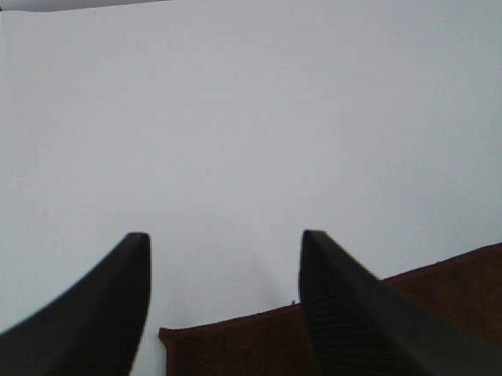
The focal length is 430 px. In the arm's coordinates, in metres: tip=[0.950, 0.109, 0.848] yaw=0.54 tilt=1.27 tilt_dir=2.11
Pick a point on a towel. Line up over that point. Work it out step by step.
Towel: at (243, 346)
Going straight down, the gripper lands: below the image
Error right in the image ≈ 0.014 m
Error up in the image ≈ 0.042 m
Image right, in the arm's axes = (cos(yaw), sin(yaw)) = (cos(0.54), sin(0.54)) = (0.858, 0.514)
Image up, in the arm's axes = (-sin(yaw), cos(yaw)) = (-0.514, 0.858)
Move = error right · image right + error up · image up = 0.014 · (0.858, 0.514) + 0.042 · (-0.514, 0.858) = (-0.010, 0.043) m
Goal = tip + move = (0.950, 0.109) + (-0.010, 0.043) = (0.940, 0.152) m
Distance to move = √((-0.010)² + 0.043²) = 0.044 m
Lined up to begin with (within 0.02 m)? 0.044 ≥ 0.02, so no
